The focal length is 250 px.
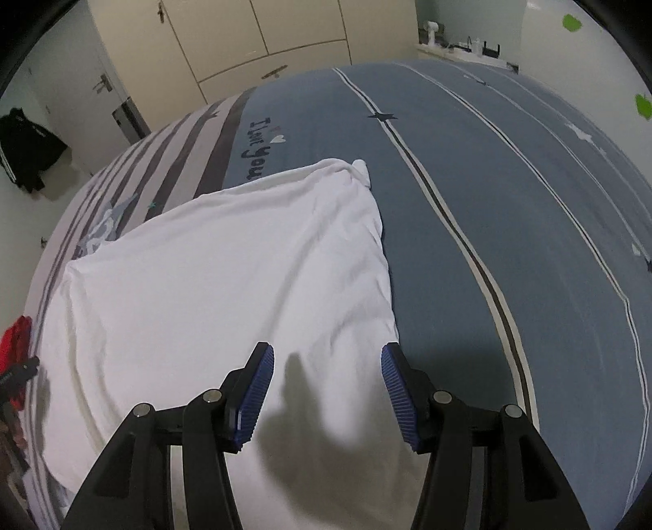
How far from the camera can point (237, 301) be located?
18.1 centimetres

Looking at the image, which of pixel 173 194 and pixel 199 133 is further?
pixel 199 133

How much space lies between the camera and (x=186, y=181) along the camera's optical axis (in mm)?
306

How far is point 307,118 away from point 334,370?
360 mm

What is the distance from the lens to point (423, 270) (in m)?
0.17

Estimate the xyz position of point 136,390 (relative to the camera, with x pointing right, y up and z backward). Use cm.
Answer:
(-16.1, -9.3, -15.7)

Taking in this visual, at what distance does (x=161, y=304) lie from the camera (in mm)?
196

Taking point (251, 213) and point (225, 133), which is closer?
point (251, 213)

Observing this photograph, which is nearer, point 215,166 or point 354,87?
point 215,166

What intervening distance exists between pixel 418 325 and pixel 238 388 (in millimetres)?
118

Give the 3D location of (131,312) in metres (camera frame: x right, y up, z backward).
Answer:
(-0.196, -0.031, -0.199)

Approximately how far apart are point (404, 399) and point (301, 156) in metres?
0.28

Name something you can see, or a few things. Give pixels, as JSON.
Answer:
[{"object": "black jacket", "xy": [24, 150]}]

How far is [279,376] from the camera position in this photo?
145 millimetres

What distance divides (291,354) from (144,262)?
21.0 centimetres

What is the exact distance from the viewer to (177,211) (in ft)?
0.81

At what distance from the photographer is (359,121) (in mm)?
301

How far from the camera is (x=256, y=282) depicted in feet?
0.61
